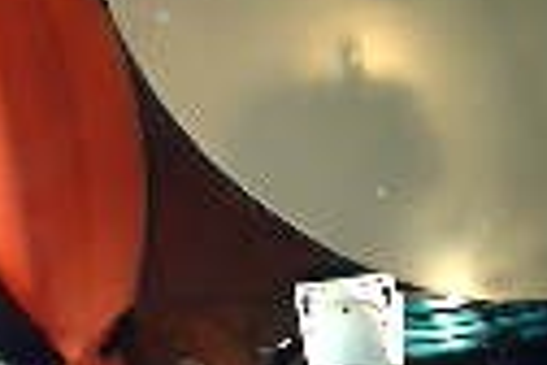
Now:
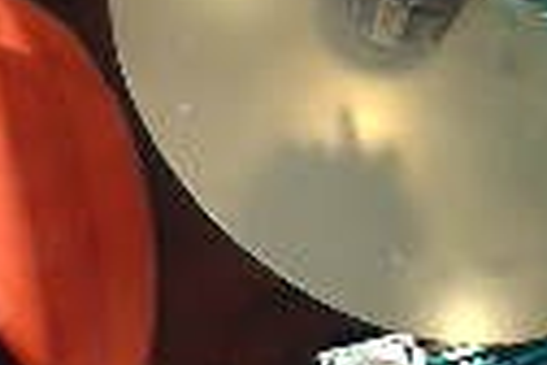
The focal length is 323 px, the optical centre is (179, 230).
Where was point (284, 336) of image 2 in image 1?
[275, 273]
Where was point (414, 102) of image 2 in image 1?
[417, 26]
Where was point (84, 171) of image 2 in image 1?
[73, 95]
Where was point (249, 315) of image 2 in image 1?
[238, 249]
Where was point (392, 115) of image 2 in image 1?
[390, 37]
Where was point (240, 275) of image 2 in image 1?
[231, 209]
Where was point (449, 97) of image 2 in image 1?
[454, 27]
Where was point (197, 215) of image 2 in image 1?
[190, 145]
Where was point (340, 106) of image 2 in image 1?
[333, 23]
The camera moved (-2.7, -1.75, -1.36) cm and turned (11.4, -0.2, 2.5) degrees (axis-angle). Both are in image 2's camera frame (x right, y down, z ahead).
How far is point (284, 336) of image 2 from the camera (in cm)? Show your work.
Match in image 1: (275, 273)
Lens distortion: too large to triangulate
Estimated depth ~ 102.9 cm
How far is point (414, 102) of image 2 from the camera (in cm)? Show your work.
Match in image 1: (417, 26)
Lens distortion: too large to triangulate
Estimated depth ~ 25.9 cm
